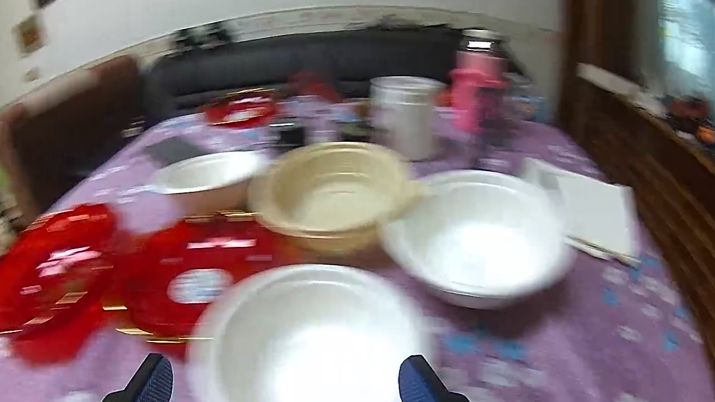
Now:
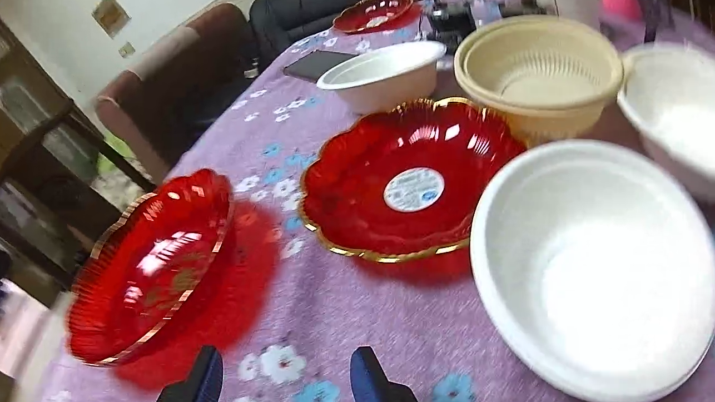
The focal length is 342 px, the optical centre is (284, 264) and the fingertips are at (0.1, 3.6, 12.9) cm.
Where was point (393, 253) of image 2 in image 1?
[165, 336]
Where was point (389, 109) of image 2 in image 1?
[199, 216]
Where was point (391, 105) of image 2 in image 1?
[202, 213]
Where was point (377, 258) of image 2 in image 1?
[147, 338]
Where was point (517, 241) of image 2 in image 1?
[254, 337]
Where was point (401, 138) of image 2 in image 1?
[202, 242]
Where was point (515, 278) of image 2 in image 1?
[241, 364]
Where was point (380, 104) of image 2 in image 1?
[198, 208]
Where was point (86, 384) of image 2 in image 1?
out of view
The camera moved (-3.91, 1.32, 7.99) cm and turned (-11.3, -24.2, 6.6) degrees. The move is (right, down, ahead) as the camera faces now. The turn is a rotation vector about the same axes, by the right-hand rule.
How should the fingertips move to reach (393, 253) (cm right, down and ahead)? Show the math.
In image 1: (165, 336)
Lens distortion: too large to triangulate
Estimated depth ≈ 17.5 cm
Right of the camera ≈ 5.8 cm
Down from the camera ≈ -0.6 cm
From the fingertips = (right, down, depth) - fingertips = (5.8, -0.6, 17.5) - (0.1, 3.6, 12.9) = (5.7, -4.2, 4.6) cm
Between the fingers? no
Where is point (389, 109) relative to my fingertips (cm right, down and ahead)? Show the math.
In image 1: (199, 216)
Lens distortion: too large to triangulate
Estimated depth ≈ 26.8 cm
Right of the camera ≈ 9.3 cm
Down from the camera ≈ -13.7 cm
From the fingertips = (right, down, depth) - fingertips = (9.3, -13.7, 26.8) - (0.1, 3.6, 12.9) = (9.2, -17.3, 13.9) cm
Between the fingers? no
